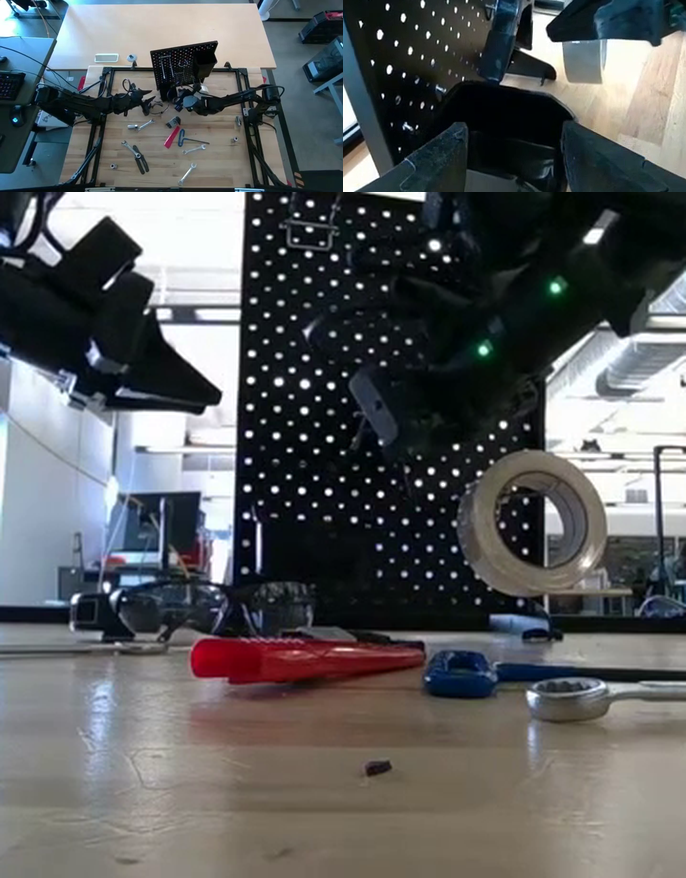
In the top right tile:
Question: Would a 72 millimetres advance of the TCP along its approach vector fall short of the black open bin seen at [509, 127]?
(A) Yes (B) No
Answer: (A)

